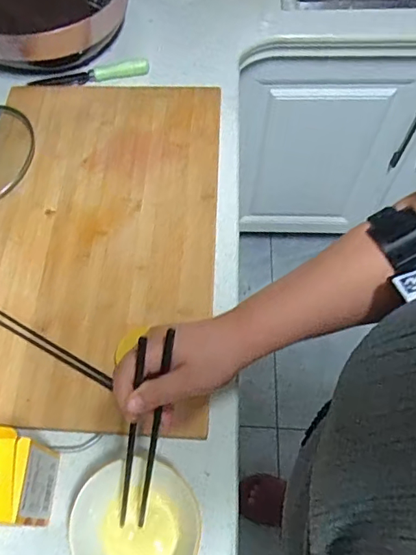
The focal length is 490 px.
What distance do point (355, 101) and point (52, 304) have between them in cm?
77.0

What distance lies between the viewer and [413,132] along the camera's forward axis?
1109mm

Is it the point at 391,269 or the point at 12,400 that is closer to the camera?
the point at 391,269

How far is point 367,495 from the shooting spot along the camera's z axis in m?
0.296

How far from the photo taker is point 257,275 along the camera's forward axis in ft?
5.147

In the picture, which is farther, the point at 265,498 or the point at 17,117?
the point at 265,498

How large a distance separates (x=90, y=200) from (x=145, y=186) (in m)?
0.082

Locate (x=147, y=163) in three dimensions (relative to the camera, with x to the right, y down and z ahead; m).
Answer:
(-0.092, -0.171, 0.729)

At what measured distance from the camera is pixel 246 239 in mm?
1567

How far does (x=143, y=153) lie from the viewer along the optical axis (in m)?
0.737

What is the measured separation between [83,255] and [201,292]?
166mm

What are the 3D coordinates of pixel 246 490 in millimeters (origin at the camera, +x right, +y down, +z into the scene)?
(96, 546, 1255)

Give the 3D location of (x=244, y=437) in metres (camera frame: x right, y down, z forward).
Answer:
(0.094, 0.426, 1.306)

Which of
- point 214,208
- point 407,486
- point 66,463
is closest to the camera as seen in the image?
point 407,486

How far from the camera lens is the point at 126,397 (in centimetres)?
37.4

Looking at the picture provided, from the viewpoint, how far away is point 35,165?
28.49 inches

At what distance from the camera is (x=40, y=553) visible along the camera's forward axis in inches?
19.91

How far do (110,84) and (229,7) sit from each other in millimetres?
310

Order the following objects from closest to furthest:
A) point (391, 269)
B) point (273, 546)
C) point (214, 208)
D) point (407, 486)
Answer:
point (407, 486)
point (391, 269)
point (214, 208)
point (273, 546)

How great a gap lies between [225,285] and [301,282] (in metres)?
0.243

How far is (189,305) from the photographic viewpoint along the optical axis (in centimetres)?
61.2

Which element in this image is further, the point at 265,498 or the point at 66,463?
the point at 265,498

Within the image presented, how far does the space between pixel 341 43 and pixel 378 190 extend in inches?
18.32
